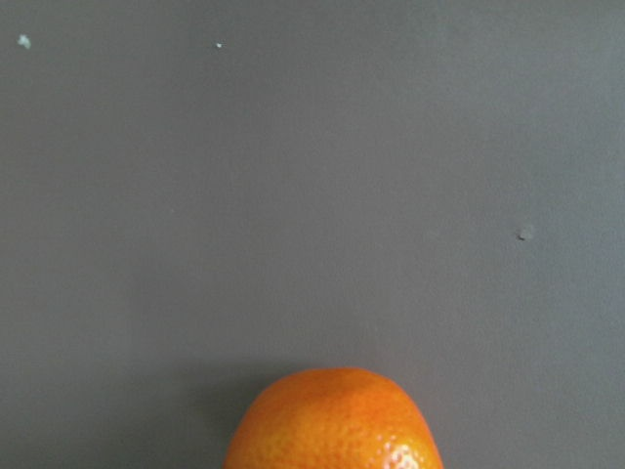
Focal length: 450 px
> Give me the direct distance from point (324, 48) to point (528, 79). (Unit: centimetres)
8.1cm
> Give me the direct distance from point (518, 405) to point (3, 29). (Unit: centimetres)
26.3cm
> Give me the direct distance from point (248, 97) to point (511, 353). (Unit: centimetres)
14.4cm
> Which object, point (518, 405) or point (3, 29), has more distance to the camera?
point (3, 29)
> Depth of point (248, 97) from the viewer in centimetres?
18.4cm
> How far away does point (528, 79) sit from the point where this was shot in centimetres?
17.6cm
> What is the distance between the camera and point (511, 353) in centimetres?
17.0cm
